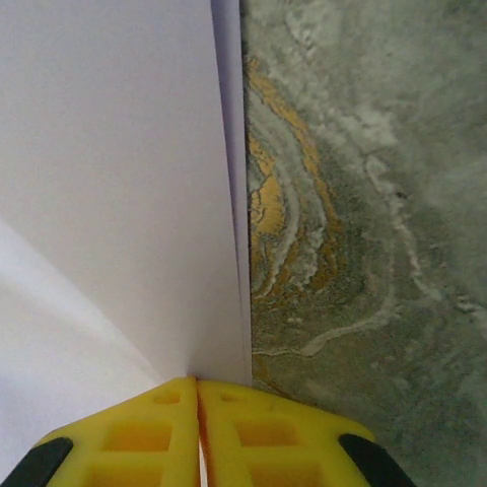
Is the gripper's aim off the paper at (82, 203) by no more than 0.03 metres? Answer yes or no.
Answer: no
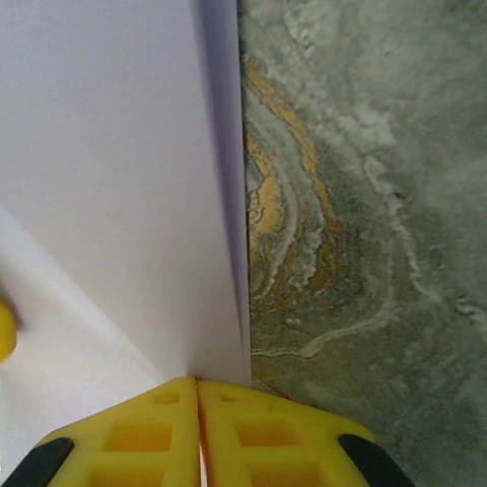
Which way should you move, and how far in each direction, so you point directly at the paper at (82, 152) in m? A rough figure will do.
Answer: 0.02 metres left and 0.06 metres up
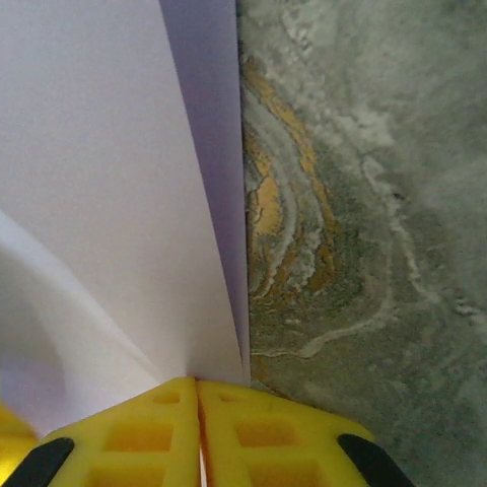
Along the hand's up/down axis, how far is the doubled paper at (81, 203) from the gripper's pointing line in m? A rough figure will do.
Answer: 0.04 metres up
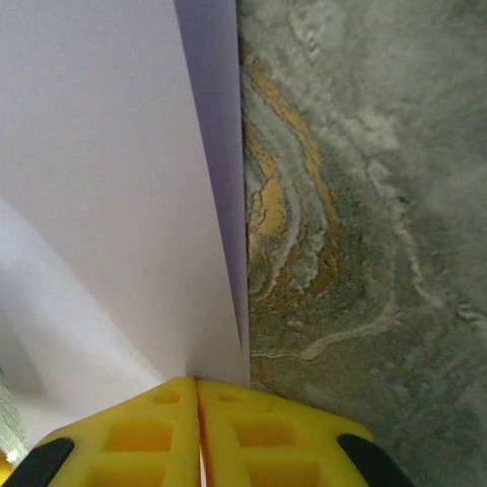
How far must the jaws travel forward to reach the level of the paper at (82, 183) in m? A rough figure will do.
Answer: roughly 0.01 metres
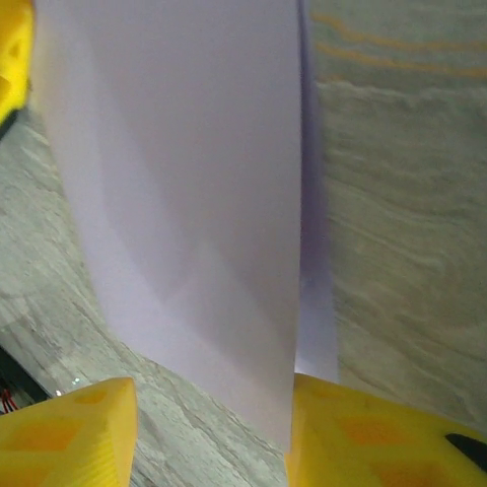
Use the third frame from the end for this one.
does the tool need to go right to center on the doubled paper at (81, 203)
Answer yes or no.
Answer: no
